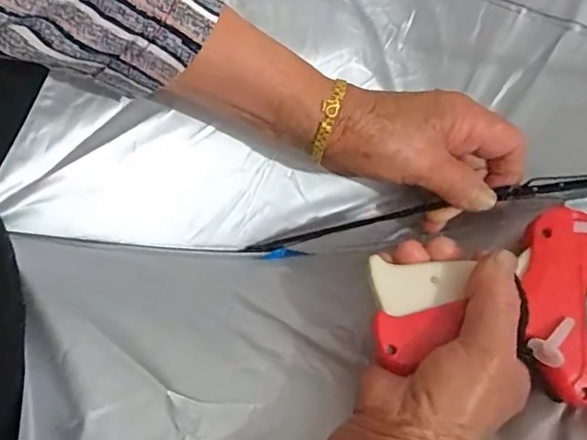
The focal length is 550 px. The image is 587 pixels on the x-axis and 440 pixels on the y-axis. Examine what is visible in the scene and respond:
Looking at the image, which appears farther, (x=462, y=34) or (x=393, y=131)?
(x=462, y=34)

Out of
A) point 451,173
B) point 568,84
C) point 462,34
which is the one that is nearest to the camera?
point 451,173

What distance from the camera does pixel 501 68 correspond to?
15.21 inches

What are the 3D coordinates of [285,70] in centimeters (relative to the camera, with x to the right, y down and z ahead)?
(-0.4, -7.9, 29.3)

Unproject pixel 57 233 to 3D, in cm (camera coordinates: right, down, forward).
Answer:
(-15.7, 0.9, 35.8)

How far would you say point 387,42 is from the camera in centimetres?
41.0

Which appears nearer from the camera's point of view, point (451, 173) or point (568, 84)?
point (451, 173)

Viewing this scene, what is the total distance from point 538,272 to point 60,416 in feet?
0.867

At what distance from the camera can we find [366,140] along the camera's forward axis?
30.0cm

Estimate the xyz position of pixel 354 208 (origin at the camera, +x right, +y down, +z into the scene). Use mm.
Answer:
(43, -8, 393)

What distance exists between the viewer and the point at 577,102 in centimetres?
35.4

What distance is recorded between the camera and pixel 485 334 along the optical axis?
26.9cm

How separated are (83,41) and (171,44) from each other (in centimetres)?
4.4

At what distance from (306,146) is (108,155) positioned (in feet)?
0.460

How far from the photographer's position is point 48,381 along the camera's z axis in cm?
29.4

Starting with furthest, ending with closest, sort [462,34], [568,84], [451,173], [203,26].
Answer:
1. [462,34]
2. [568,84]
3. [451,173]
4. [203,26]

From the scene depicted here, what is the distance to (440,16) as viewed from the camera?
16.08 inches

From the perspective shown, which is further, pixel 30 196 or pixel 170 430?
pixel 30 196

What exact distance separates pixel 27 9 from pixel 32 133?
11.4 cm

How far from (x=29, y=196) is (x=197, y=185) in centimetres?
11.0

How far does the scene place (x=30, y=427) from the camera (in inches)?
11.03

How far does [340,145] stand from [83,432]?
0.205 meters

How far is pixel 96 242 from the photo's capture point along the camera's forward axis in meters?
0.366
